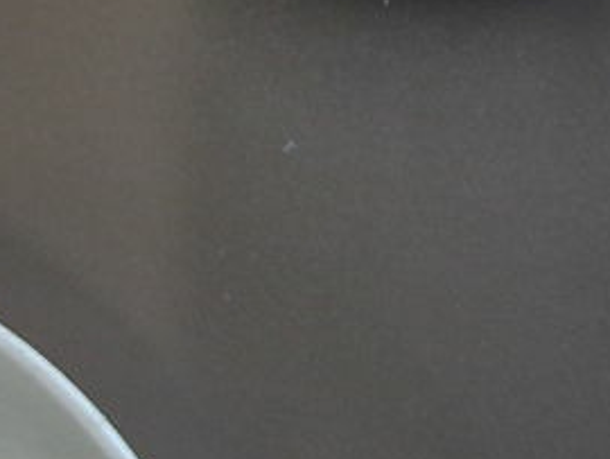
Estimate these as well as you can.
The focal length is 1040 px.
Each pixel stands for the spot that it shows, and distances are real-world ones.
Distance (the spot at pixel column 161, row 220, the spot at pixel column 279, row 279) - 2.5 cm
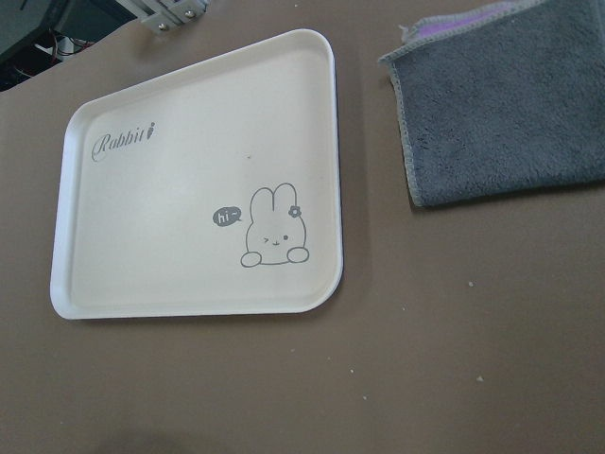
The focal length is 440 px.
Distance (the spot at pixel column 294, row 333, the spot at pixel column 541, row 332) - 15.9 cm
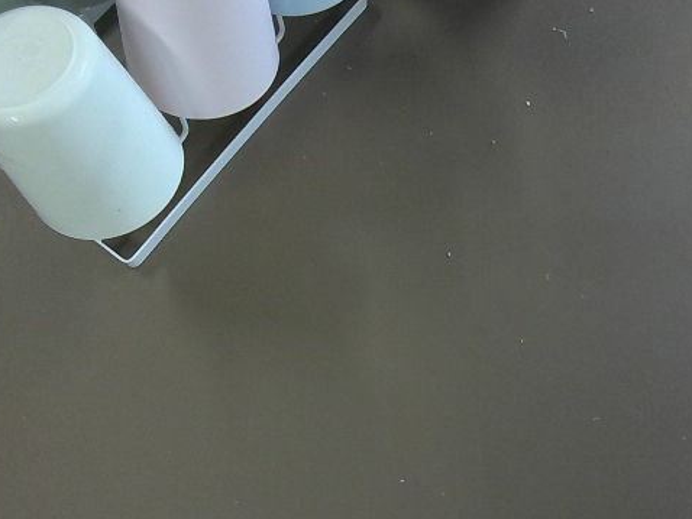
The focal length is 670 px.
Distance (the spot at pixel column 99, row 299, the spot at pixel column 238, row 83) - 16.5 cm
